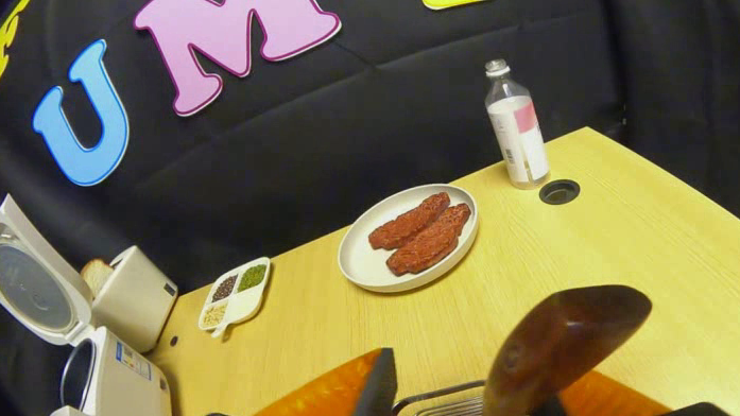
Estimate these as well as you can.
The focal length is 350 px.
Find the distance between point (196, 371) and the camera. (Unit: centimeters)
Around 41.5cm.
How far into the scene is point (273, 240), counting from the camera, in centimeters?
It's roughly 70.2cm from the lens.
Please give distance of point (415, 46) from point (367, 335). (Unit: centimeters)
Looks like 51.8cm.
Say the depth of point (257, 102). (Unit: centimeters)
I'd estimate 56.1cm.
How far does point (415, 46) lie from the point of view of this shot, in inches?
Roughly 20.9in from the viewpoint.
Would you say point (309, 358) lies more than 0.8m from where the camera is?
no
